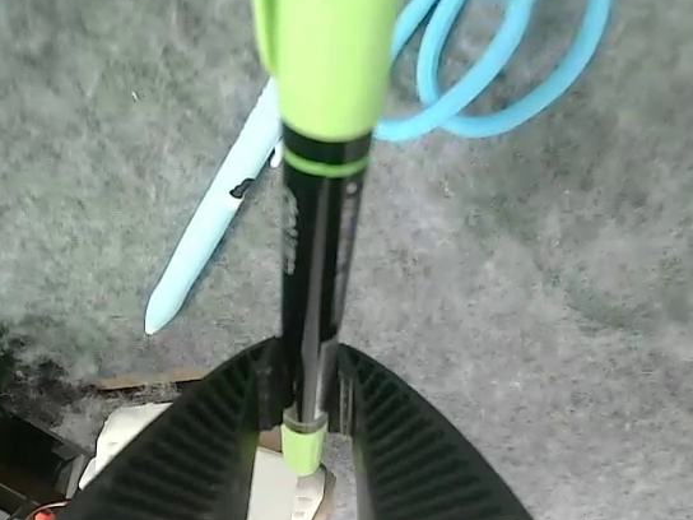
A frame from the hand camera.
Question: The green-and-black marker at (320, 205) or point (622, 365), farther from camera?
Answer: point (622, 365)

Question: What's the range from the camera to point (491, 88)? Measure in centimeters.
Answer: 16.6 cm

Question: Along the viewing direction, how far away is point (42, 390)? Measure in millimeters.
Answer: 242 mm

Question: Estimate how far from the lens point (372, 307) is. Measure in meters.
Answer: 0.212 m

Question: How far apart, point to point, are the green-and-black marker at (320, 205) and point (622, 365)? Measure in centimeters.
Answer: 18.0 cm

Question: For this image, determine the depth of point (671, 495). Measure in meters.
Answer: 0.261 m

